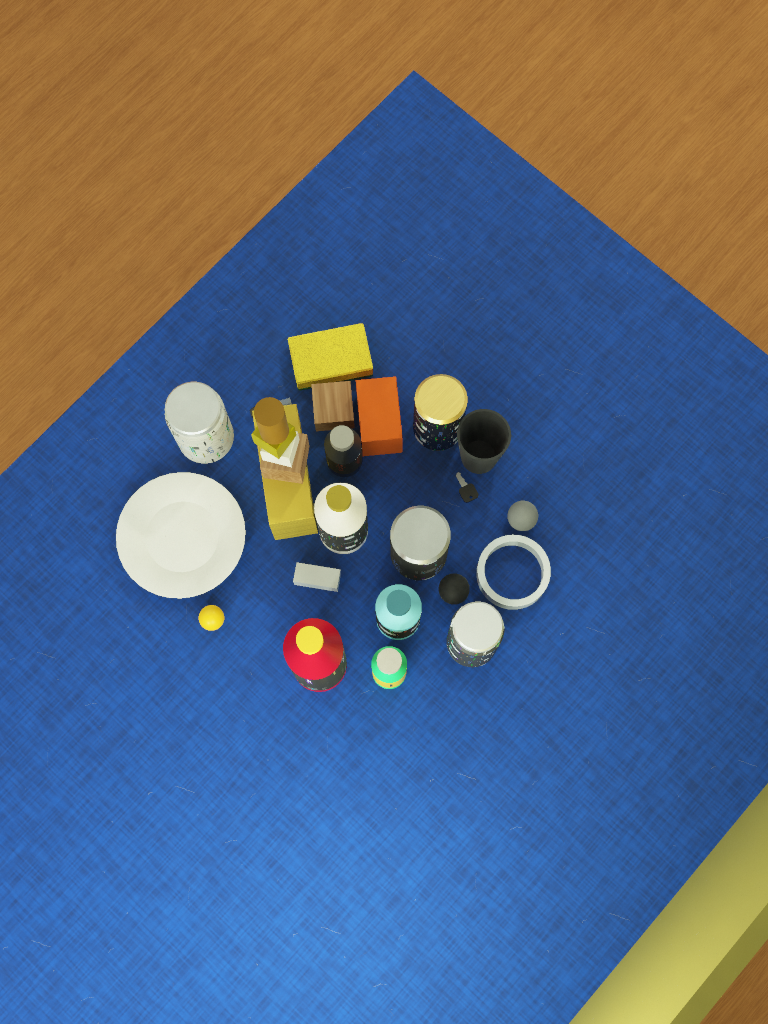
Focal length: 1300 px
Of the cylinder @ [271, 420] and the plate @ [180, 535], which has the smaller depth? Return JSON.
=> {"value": "cylinder"}
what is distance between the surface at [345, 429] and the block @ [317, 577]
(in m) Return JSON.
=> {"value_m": 0.19}
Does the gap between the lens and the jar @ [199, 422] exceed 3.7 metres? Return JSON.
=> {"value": false}
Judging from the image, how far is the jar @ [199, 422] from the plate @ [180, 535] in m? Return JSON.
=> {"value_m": 0.17}
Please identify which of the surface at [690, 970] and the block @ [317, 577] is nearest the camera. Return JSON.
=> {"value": "surface at [690, 970]"}
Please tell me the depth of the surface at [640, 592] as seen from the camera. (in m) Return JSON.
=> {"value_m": 1.68}
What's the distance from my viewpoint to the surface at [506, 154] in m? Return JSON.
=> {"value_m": 1.84}
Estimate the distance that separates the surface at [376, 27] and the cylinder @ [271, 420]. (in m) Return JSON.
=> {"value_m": 1.49}
